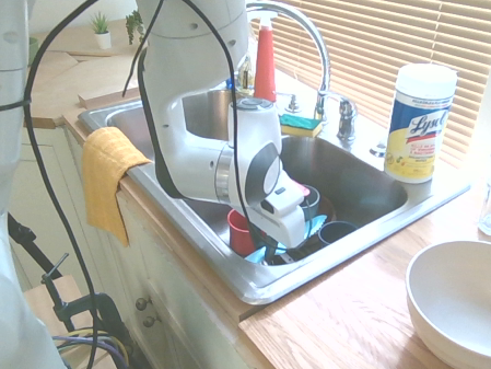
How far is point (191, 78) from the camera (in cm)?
47.7
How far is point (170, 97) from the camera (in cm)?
58.7
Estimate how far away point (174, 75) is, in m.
0.47
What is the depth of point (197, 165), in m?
0.63
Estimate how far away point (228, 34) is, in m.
0.47
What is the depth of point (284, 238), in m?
0.76
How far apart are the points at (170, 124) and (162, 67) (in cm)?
15.2
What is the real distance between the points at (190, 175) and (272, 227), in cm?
20.2
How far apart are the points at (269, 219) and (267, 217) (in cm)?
0.6
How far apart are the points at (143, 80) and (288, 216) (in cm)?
32.4
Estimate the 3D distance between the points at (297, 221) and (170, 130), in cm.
26.4
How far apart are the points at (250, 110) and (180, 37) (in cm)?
21.9
